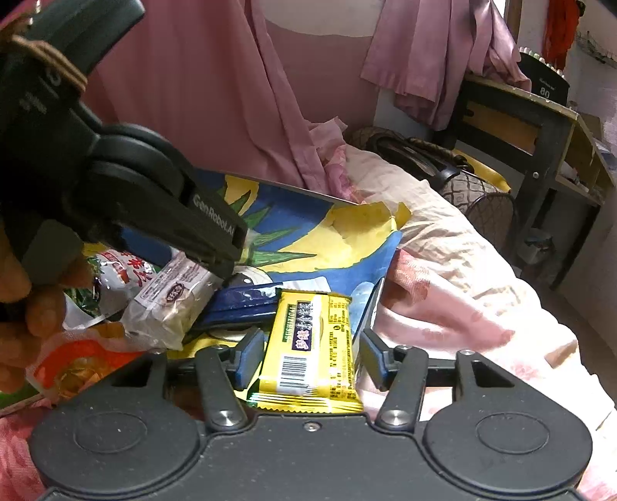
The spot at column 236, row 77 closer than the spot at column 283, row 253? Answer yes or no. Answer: No
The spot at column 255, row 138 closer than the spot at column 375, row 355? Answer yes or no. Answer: No
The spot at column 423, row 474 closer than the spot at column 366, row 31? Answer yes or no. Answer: Yes
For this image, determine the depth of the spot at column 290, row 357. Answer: 16.2 centimetres, roughly.
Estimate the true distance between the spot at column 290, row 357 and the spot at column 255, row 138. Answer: That's roughly 38.4 centimetres.
